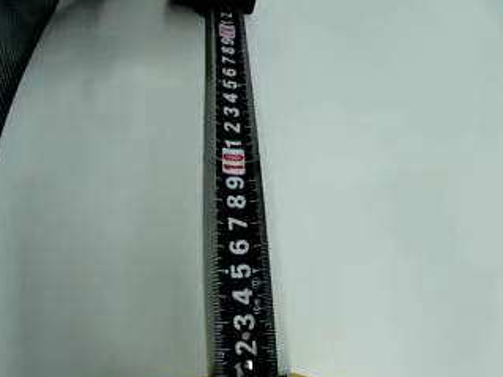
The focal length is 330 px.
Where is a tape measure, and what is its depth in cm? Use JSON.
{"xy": [243, 343], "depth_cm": 11.2}
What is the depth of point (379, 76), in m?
0.185
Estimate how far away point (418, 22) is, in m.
0.210
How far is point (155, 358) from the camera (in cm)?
13.0
